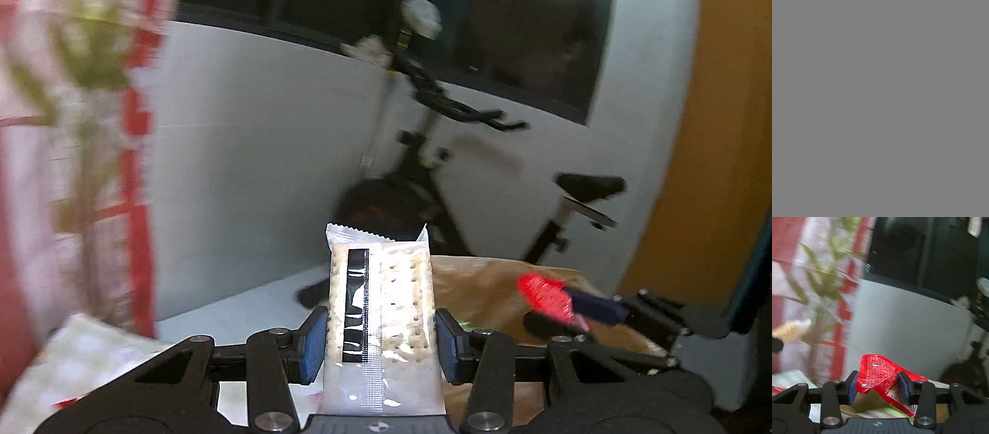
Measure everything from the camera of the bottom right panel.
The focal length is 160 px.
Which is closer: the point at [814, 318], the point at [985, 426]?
The point at [985, 426].

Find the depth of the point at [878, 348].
Roughly 1.23 metres.

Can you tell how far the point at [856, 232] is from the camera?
Roughly 0.71 metres.

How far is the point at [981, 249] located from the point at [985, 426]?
Roughly 2.07 metres.

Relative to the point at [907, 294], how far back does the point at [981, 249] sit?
Roughly 0.24 metres.

